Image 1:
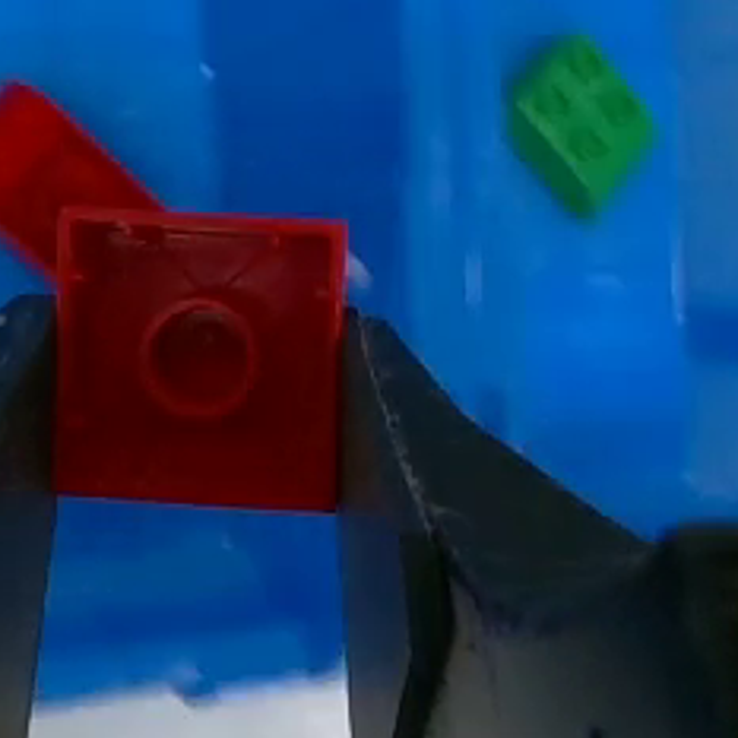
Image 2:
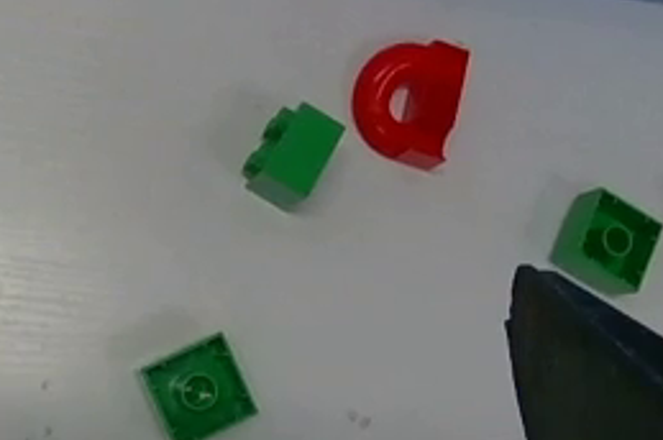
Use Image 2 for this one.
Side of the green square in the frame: left.
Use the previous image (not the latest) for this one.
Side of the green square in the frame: right.
